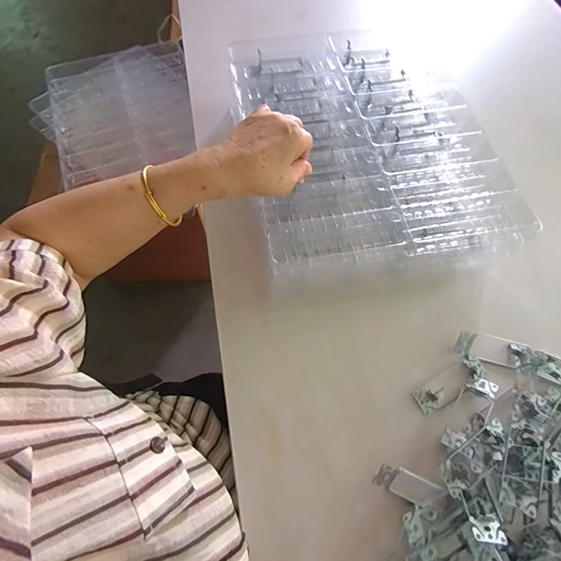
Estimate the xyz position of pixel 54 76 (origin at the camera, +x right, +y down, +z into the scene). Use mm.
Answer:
(-550, -497, 798)

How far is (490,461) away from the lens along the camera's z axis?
0.38 meters

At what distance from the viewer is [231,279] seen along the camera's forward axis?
47.7cm

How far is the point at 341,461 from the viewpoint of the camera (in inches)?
15.61

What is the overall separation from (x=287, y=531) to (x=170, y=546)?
19.1 centimetres

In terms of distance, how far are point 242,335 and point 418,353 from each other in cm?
24.5

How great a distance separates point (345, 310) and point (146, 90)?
737 millimetres

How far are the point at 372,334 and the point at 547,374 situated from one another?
22.9cm

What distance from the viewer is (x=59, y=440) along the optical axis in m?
0.20

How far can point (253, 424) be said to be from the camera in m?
0.42

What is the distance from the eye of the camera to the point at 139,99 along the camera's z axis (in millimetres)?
789

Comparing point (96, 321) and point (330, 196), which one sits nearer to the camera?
point (330, 196)

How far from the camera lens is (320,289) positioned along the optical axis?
484mm

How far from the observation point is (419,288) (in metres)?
0.49

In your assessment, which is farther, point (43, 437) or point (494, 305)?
point (494, 305)

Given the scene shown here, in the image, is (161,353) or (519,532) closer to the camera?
(519,532)

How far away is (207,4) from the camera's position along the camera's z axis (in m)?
0.73

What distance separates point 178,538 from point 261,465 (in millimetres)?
175

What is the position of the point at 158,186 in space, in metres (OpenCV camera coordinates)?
(-0.123, -0.094, 0.331)

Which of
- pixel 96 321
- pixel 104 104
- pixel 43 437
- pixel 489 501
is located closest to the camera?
pixel 43 437

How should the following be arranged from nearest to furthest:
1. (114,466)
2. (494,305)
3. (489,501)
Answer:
(114,466) < (489,501) < (494,305)

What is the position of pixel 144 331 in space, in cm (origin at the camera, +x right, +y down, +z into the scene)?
(-47.1, 17.6, 113.8)

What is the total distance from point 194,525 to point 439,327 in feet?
1.27
